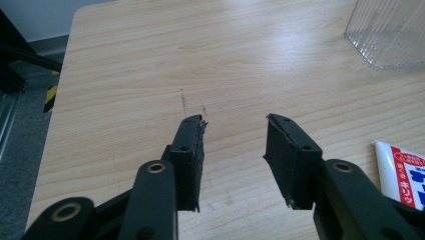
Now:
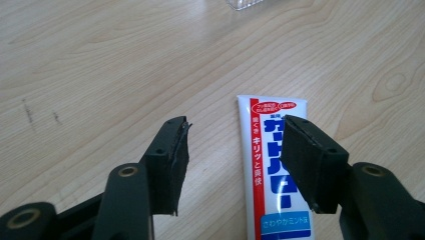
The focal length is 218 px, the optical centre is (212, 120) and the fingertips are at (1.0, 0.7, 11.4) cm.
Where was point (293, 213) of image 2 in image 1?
out of view
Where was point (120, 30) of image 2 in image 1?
[265, 59]
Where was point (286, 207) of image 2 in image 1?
out of view
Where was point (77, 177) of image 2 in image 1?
[214, 162]
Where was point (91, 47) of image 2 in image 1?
[240, 65]
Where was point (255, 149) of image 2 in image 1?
[404, 192]
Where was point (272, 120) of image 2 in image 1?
[418, 172]
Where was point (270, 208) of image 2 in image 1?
out of view
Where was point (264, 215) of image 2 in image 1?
out of view
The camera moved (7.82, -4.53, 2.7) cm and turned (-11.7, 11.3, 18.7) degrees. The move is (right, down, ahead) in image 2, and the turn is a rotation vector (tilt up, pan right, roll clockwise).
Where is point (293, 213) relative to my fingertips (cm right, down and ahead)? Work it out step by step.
Match in image 1: out of view, so can't triangulate
Estimated depth ≈ 13.2 cm
Right of the camera = (x − centre x) × depth / focal length = (293 − 212) × 13.2 / 218 = 4.9 cm
Down from the camera = (y − centre y) × depth / focal length = (213 − 120) × 13.2 / 218 = 5.6 cm
From the fingertips = (right, down, depth) − fingertips = (4.9, 5.6, 13.2) − (1.0, 0.7, 11.4) = (3.9, 4.9, 1.8) cm
Is that point where the fingertips would close? no
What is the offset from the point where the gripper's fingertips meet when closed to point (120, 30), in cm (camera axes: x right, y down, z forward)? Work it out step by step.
Match in image 1: (265, 59)
Lens distortion: small
With the camera's turn undone = (265, 59) rotated by (11.7, -11.3, -18.7) degrees = (193, 2)
Disparity in x = 193 − 120 = 73 px
Pixels from centre = 193 − 212 = -19 px
Depth = (focal length × move right − pixels from centre × move ahead) / disparity = (218 × 7.82 − (-19) × 2.7) / 73 = (1704.76 − (-51.3)) / 73 = 1756.06 / 73 = 24.1 cm
Right of the camera = (x − centre x) × depth / focal length = (120 − 212) × 24.1 / 218 = -10.2 cm
Down from the camera = (y − centre y) × depth / focal length = (30 − 120) × 24.1 / 218 = -9.9 cm
From the fingertips = (right, down, depth) − fingertips = (-10.2, -9.9, 24.1) − (1.0, 0.7, 11.4) = (-11.2, -10.6, 12.7) cm
Is that point where the fingertips would close? no
